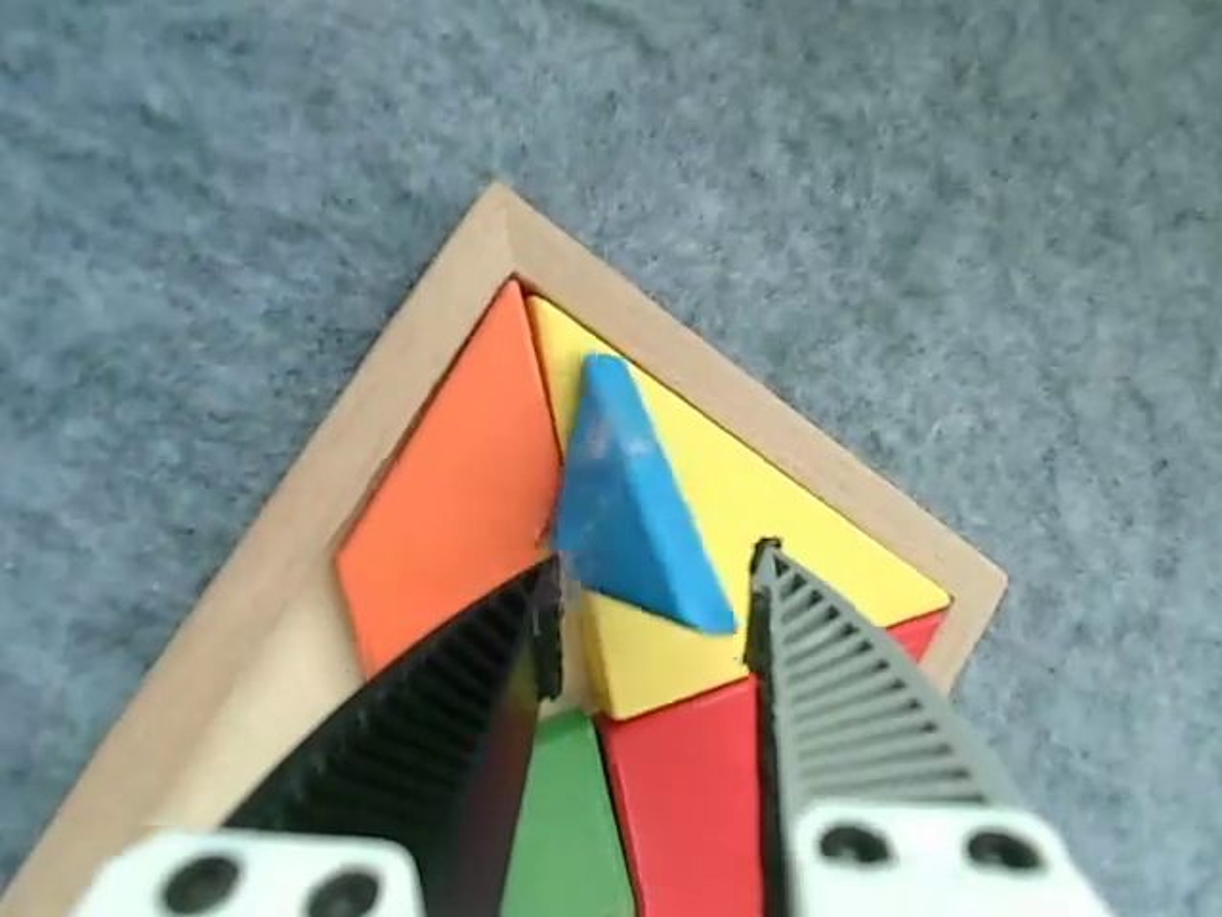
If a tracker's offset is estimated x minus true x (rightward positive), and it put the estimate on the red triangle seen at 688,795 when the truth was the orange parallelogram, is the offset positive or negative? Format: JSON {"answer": "positive"}
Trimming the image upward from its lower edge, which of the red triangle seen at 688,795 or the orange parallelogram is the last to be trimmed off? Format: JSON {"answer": "the orange parallelogram"}
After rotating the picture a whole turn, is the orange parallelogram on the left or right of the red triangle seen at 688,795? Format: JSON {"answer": "left"}
